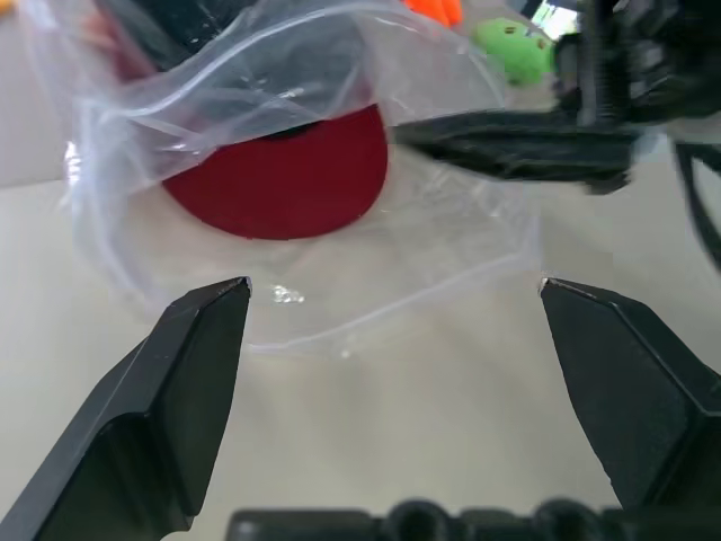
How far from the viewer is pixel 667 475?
2.48 inches

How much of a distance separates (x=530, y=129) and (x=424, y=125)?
1.39 inches

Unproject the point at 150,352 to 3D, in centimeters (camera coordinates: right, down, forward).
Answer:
(-3.2, 1.2, 6.7)

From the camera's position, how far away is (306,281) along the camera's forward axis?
8.86 inches

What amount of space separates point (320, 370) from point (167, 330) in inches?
5.25

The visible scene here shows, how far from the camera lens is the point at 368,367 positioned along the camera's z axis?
8.17 inches

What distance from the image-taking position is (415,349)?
0.221m

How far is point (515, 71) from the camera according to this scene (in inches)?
16.07

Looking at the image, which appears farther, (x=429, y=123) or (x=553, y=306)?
(x=429, y=123)

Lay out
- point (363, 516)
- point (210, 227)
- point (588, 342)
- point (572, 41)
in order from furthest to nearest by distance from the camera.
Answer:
point (210, 227), point (572, 41), point (588, 342), point (363, 516)

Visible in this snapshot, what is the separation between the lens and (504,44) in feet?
1.327

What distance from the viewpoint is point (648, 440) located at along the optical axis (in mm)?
66

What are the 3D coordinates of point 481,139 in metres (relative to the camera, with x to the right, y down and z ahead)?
(0.040, -0.044, 0.147)

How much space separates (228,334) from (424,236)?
0.195m

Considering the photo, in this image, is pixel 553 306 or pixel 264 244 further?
pixel 264 244

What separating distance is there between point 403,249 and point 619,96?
0.445ft

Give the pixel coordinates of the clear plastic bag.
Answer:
(451,242)

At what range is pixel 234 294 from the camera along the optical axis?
3.53 inches
